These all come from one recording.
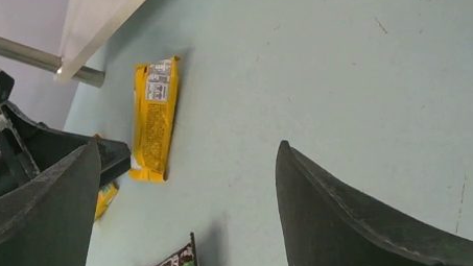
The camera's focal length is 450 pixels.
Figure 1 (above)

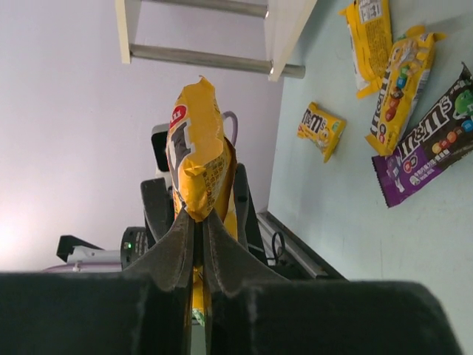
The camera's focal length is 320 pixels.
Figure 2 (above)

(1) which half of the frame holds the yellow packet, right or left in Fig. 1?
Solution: Left
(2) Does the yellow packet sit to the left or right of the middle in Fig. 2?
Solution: Right
